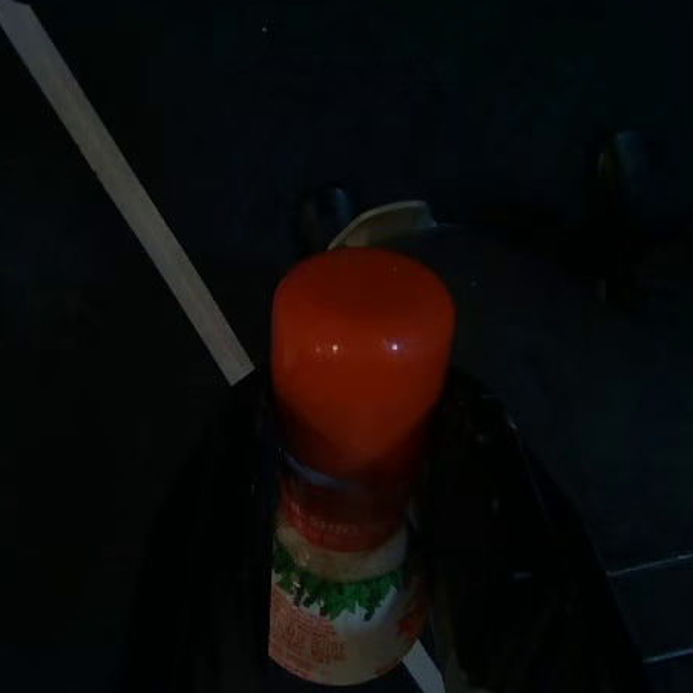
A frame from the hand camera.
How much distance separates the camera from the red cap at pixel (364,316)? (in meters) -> approximately 0.077 m
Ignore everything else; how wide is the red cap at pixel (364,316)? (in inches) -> approximately 0.9 in
